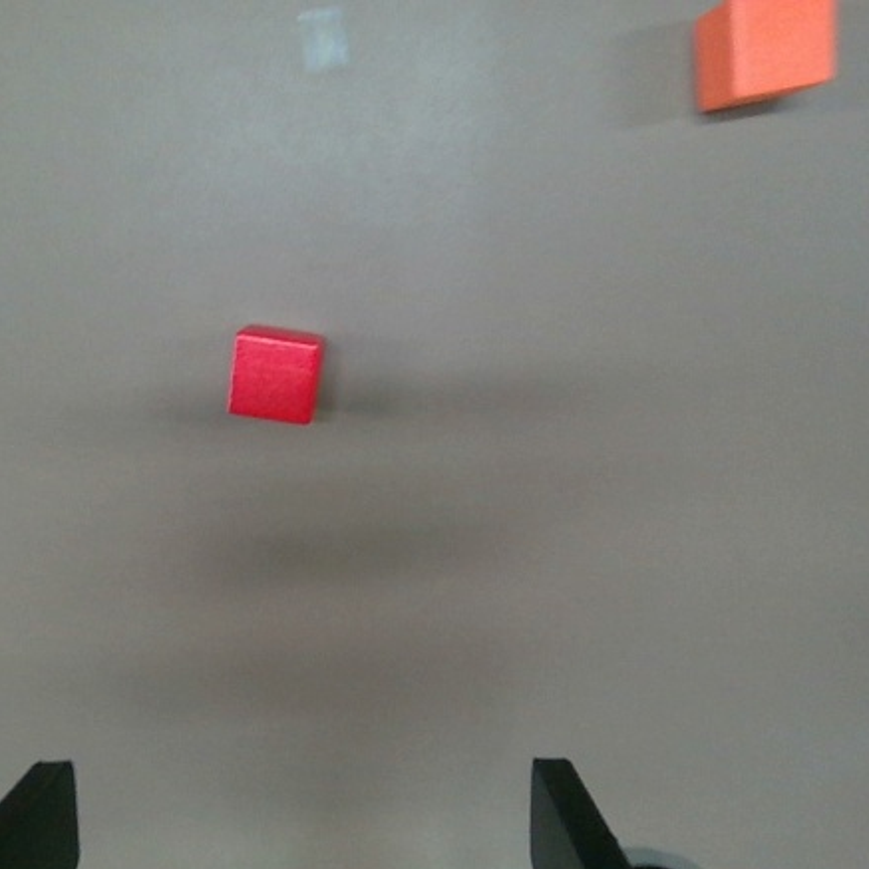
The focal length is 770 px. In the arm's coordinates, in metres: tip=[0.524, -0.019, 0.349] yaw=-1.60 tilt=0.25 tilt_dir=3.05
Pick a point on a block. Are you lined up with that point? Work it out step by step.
Block: pixel (760, 50)
Where the gripper would land: (345, 402)
Gap right in the picture ~ 0.219 m
Gap up in the picture ~ 0.189 m
Picture right, in the arm's axes = (cos(yaw), sin(yaw)) = (cos(-1.60), sin(-1.60)) = (-0.029, -1.000)
Picture up, in the arm's axes = (-sin(yaw), cos(yaw)) = (1.000, -0.029)
Move = gap right * picture right + gap up * picture up = 0.219 * (-0.029, -1.000) + 0.189 * (1.000, -0.029) = (0.183, -0.224) m
Target = tip + move = (0.524, -0.019) + (0.183, -0.224) = (0.707, -0.243) m
Distance to move = sqrt(0.183**2 + (-0.224)**2) = 0.289 m
Lined up (within 0.02 m)? 0.289 >= 0.02, so no
